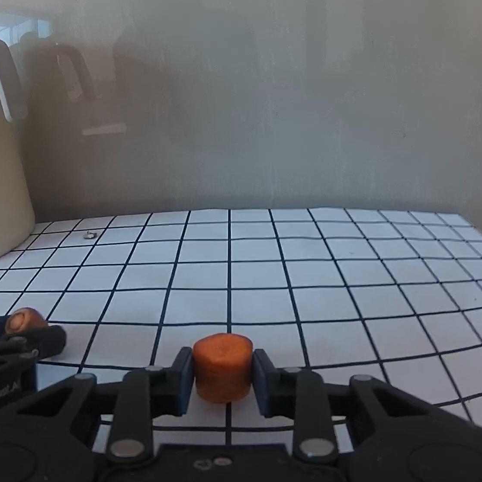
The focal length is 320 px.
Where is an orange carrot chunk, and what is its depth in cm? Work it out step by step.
Location: (222, 357)
Opposite edges: (222, 333), (222, 403)
Size in pixels = 403 − 333 = 70 px
Real size ≈ 3.1 cm
Depth = focal length × real size ÷ size in pixels = 320 × 3.1 ÷ 70 = 14.2 cm
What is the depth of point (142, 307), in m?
0.238
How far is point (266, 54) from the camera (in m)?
0.299
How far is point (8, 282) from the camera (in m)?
0.272
